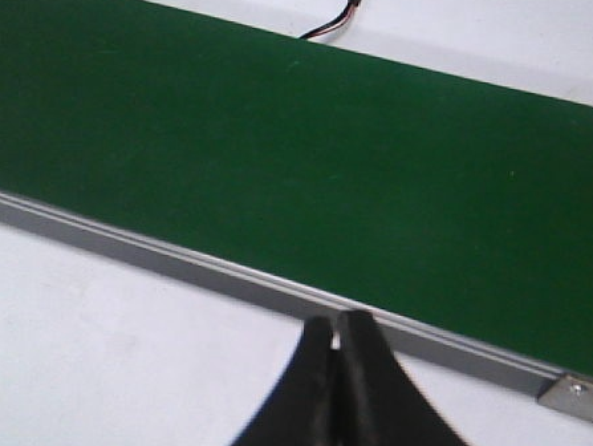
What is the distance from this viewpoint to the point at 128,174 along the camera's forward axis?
366 millimetres

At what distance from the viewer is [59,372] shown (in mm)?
398

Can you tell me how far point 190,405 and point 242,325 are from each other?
0.171 feet

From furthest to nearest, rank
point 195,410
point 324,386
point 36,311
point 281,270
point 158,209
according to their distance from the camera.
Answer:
point 36,311
point 195,410
point 158,209
point 281,270
point 324,386

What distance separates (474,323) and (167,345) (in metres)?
0.184

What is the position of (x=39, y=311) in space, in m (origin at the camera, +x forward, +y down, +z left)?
(0.415, 0.053, 0.157)

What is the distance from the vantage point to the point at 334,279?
0.327 metres

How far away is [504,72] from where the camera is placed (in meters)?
0.445

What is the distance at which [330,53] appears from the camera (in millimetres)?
382

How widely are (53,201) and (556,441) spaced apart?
0.299 meters

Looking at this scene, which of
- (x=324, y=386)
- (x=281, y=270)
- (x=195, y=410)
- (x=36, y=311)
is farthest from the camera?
(x=36, y=311)

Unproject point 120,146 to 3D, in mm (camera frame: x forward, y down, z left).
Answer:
(374, -43, 99)

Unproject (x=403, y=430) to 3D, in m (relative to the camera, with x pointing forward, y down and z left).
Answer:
(0.077, 0.024, -0.012)

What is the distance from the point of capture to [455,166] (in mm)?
344

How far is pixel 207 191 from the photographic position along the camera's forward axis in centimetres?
35.6

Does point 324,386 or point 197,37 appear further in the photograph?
point 197,37

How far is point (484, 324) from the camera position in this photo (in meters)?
0.310

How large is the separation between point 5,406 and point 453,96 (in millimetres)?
310

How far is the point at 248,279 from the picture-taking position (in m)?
0.345

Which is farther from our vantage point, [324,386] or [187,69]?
[187,69]

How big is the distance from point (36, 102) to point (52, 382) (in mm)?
164

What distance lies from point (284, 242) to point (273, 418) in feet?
0.846

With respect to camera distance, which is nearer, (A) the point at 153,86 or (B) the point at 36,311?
(A) the point at 153,86
